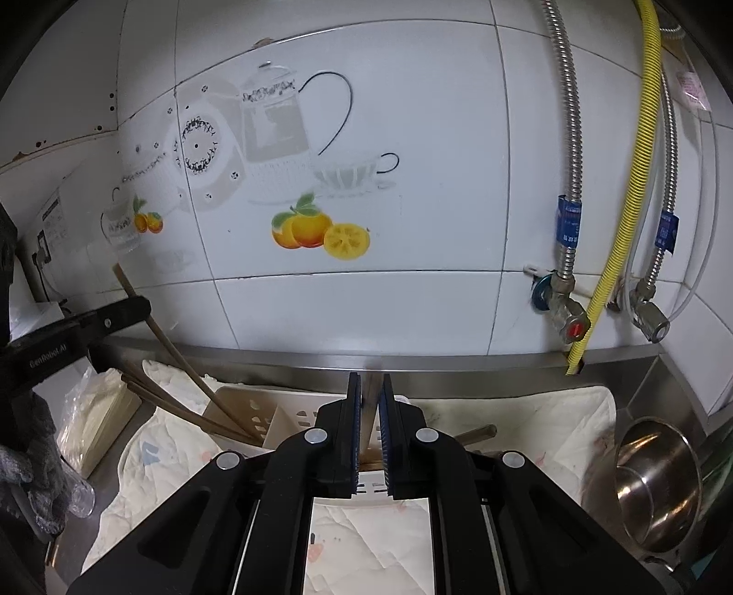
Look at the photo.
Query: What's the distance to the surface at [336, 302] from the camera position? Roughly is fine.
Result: approx. 309 mm
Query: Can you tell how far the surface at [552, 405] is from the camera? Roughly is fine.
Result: approx. 299 mm
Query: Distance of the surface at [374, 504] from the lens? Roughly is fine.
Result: approx. 267 mm
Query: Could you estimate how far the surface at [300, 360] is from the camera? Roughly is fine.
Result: approx. 346 mm
